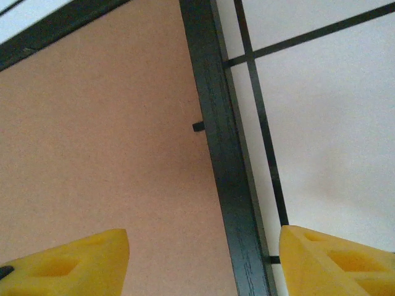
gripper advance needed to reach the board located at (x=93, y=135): 76 mm
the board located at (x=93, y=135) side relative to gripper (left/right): left
